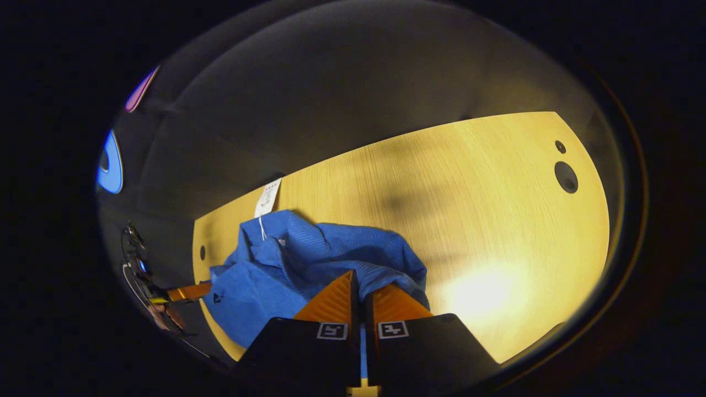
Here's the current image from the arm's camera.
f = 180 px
From the viewpoint of this photo, the surface at (230, 284) is 0.236 m away.
From where the picture was taken, the surface at (298, 224) is about 0.245 m away.
The range from the camera to the surface at (460, 174) is 0.193 m.
From the viewpoint of this photo, the surface at (242, 254) is 0.270 m away.
The image puts the surface at (370, 282) at a depth of 0.119 m.
